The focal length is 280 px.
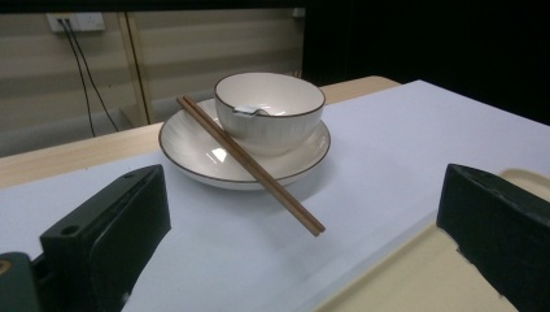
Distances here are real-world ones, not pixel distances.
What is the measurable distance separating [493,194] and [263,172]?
0.578ft

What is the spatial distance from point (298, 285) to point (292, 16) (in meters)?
1.68

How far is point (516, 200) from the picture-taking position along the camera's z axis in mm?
67

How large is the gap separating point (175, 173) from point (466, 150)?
14.19 inches

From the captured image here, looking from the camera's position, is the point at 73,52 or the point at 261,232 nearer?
the point at 261,232

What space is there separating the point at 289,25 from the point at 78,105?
1.16 m

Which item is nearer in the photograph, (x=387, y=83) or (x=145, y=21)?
(x=387, y=83)

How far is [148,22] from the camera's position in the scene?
3.938ft

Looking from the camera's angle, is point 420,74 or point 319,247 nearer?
point 319,247

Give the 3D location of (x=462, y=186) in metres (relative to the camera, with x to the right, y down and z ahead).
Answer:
(0.054, 0.009, 0.080)

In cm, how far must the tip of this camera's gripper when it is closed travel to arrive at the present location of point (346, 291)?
11.3

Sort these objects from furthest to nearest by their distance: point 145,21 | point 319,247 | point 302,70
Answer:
point 302,70 → point 145,21 → point 319,247

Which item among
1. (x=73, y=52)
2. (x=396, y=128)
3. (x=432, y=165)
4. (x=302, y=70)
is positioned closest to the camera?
(x=432, y=165)

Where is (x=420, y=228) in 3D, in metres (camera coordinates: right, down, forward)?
(0.128, 0.063, 0.247)

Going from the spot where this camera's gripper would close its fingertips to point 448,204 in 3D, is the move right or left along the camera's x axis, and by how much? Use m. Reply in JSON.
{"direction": "right", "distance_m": 0.044}

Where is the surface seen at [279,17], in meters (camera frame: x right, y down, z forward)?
(0.024, -0.775, 1.570)

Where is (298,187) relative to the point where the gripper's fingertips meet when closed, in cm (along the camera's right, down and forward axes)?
(1.4, 2.4, 16.8)

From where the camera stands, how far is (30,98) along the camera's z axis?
3.454 ft

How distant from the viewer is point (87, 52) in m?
1.11

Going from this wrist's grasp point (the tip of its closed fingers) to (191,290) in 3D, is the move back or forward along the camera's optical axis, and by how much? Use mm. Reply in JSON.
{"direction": "forward", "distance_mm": 74}

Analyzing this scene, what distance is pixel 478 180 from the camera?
0.08m

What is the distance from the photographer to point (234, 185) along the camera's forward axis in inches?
9.45

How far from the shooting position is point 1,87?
3.252 ft

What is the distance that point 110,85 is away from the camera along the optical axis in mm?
1217

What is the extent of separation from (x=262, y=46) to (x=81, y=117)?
0.97m

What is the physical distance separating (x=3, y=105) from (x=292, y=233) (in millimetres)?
1295

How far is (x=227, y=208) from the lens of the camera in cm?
25.2
